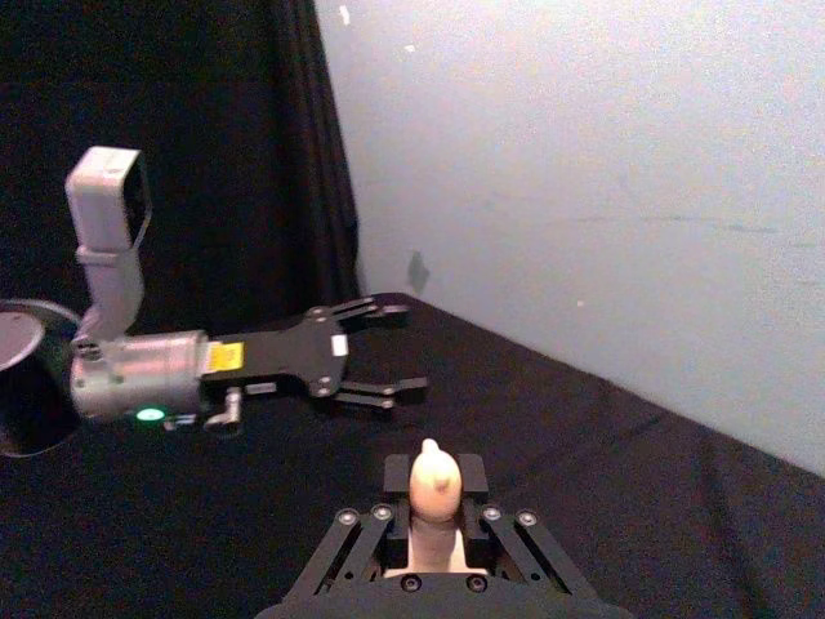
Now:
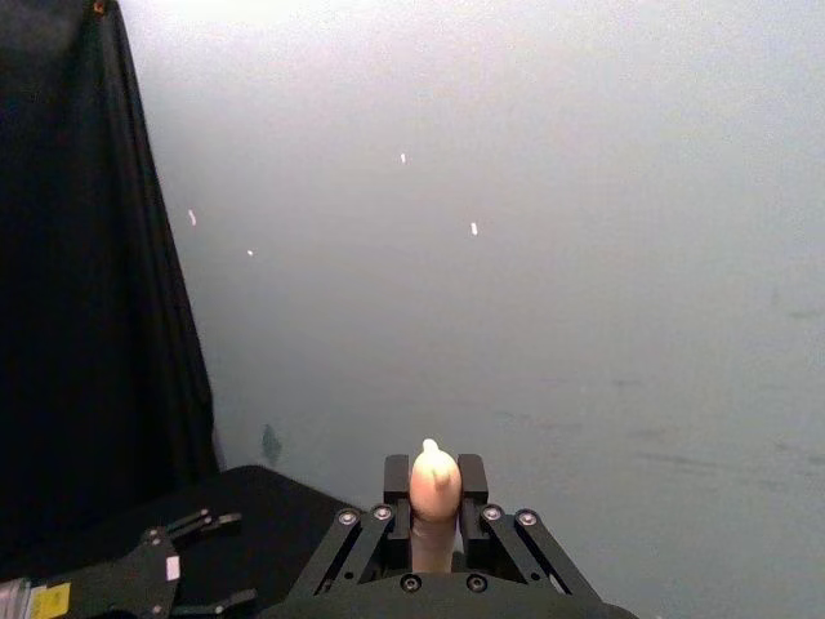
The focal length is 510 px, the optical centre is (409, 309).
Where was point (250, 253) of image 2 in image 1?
[411, 46]
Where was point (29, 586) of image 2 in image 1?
[205, 339]
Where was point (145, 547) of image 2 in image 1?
[310, 323]
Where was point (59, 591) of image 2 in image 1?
[234, 348]
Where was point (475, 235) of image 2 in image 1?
out of view
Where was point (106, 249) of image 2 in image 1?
[257, 53]
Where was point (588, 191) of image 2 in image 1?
out of view
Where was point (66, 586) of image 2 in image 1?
[239, 345]
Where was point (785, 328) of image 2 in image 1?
out of view
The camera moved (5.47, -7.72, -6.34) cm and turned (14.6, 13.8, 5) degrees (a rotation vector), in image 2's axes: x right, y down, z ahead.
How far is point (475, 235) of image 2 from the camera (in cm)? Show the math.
In image 1: out of view, so can't triangulate
Depth by eye ≈ 48.2 cm
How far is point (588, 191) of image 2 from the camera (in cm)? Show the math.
In image 1: out of view, so can't triangulate
Depth by eye ≈ 39.8 cm
